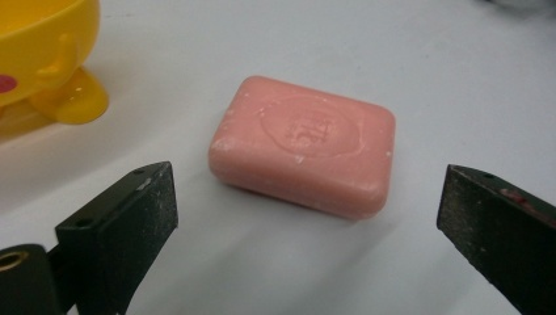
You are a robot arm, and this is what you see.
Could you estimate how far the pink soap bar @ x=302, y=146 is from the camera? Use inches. That's 4.6 in.
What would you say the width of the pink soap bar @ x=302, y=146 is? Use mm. About 73 mm, judging by the image.
